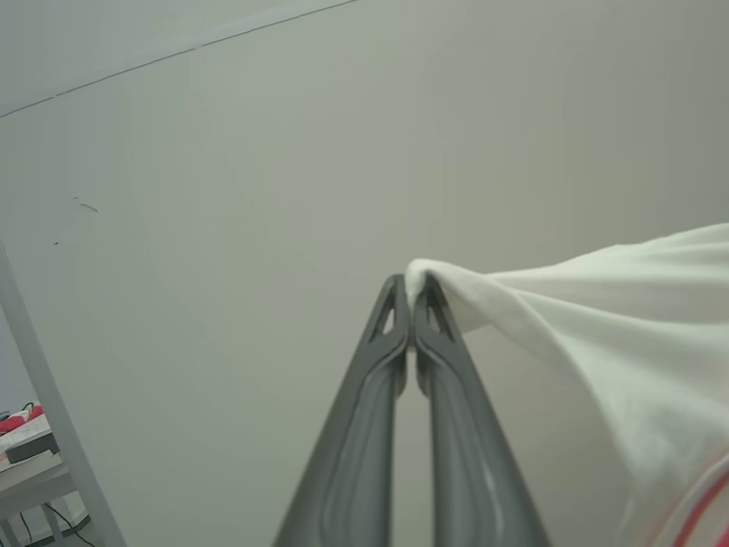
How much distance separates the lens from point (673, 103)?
42.5 cm

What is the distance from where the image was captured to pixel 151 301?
0.427 m

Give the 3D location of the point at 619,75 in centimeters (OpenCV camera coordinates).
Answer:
(31.2, -24.4, 41.5)

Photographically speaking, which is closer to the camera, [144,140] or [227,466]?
[144,140]

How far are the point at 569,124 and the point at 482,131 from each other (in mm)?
111

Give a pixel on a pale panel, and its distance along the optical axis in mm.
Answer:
[253,191], 413 mm

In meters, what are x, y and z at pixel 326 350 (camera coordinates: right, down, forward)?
(-0.044, 0.091, 0.446)

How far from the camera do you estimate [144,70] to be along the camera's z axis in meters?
0.400

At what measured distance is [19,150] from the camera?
41.6 cm

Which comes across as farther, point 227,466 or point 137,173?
point 227,466

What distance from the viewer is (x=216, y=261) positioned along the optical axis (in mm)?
420

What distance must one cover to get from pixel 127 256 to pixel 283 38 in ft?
0.961

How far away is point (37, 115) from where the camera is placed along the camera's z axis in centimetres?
41.0

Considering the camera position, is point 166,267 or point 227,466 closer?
point 166,267

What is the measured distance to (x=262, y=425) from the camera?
0.455m

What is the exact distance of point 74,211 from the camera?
1.365 ft

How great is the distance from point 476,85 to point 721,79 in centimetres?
34.8

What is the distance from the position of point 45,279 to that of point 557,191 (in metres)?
0.600
